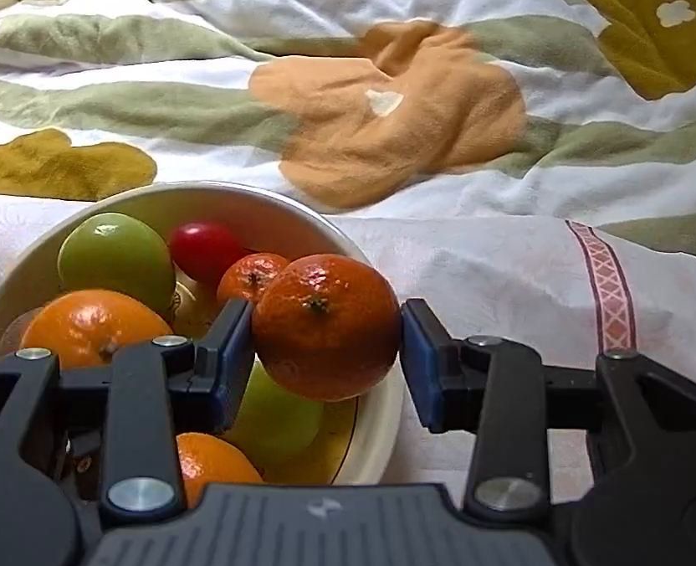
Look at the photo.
Q1. Compute the depth of the white cloth @ column 514, row 270 in camera coordinates. I need it in cm. Roughly is fine.
A1. 29

Q2. Give me the direct distance from the white cloth @ column 514, row 270 to the orange @ column 95, row 327. I need it in cm. Roughly is fine.
A2. 19

Q3. I want to know how far the spot at pixel column 693, row 253 is from the flowered quilt @ column 228, row 43. I need it in cm. Roughly is fine.
A3. 55

Q4. Work out how far the flowered quilt @ column 228, row 43 is from the camera's viewpoint. I need it in cm. Roughly is fine.
A4. 69

Q5. Which is the more faraway one, the orange @ column 95, row 327 or the spot at pixel column 266, row 275?
A5. spot at pixel column 266, row 275

